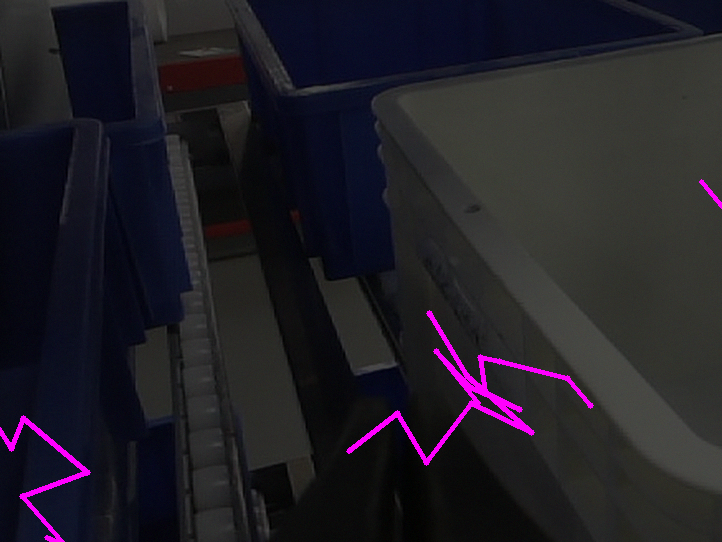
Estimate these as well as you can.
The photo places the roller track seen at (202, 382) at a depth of 60.7 cm.
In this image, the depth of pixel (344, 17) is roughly 101.2 cm.
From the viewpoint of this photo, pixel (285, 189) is 80.4 cm away.
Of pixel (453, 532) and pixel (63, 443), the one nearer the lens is pixel (453, 532).
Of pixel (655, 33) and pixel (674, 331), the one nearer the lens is pixel (674, 331).
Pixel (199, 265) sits 76.4 cm from the camera.
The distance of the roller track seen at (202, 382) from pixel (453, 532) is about 54.4 cm.
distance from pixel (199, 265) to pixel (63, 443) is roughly 48.7 cm
